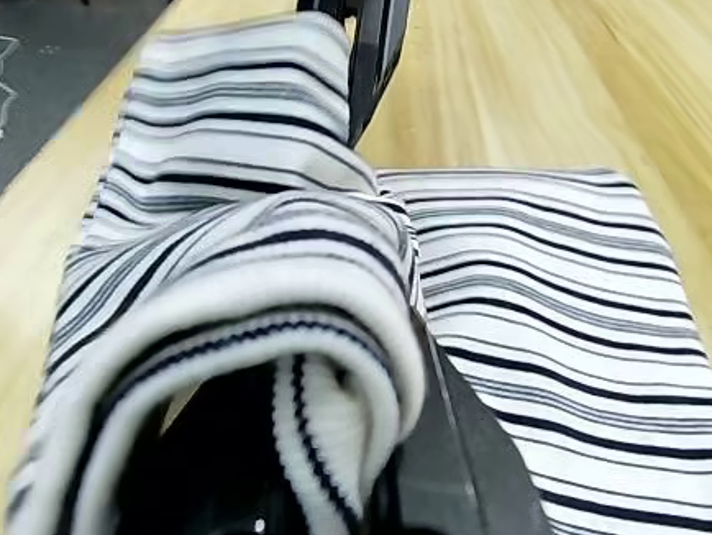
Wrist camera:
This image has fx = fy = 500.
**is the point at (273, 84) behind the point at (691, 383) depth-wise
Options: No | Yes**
No

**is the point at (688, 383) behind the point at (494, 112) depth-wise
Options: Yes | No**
No

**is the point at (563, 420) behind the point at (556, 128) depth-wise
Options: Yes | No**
No

